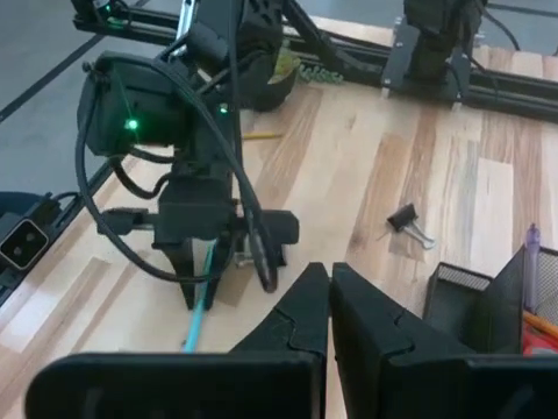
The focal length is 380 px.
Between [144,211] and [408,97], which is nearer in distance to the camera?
[144,211]

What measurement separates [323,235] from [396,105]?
0.862 feet

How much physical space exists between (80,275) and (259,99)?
1.056 feet

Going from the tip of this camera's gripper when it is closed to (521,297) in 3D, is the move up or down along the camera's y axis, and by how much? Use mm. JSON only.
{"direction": "down", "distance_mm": 48}

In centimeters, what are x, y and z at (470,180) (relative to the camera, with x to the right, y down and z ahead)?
(24.5, -3.6, 47.4)

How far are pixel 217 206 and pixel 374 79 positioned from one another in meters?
0.391

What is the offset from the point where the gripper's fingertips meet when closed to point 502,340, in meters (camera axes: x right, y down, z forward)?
(0.161, 0.083, 0.178)

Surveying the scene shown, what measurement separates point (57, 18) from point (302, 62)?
2676 millimetres

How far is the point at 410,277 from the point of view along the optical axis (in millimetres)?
398

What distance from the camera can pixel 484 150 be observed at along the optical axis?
19.90 inches

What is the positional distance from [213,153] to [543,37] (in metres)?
2.536

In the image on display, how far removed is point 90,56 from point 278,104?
2.148m

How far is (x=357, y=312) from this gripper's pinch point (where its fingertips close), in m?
0.035

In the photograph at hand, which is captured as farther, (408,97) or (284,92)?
(408,97)

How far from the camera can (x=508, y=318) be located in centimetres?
29.1

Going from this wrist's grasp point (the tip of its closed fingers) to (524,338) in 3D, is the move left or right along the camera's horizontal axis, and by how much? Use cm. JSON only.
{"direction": "right", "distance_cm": 16.4}

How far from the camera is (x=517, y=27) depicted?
2168mm

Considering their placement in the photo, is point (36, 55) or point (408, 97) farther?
point (36, 55)

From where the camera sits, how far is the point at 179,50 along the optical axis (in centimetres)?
34.0

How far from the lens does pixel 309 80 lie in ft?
1.998

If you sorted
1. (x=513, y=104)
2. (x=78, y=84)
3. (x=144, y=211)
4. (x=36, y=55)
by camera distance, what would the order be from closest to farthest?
(x=144, y=211), (x=513, y=104), (x=78, y=84), (x=36, y=55)

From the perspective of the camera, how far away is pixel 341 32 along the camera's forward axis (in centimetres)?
68.7

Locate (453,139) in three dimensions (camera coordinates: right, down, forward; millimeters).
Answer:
(245, -98, 520)

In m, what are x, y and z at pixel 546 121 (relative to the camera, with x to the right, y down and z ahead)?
(0.392, -0.128, 0.534)

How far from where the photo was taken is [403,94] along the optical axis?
58.1 centimetres

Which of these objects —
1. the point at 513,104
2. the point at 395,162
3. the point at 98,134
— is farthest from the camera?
the point at 513,104

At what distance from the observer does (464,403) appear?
37 mm
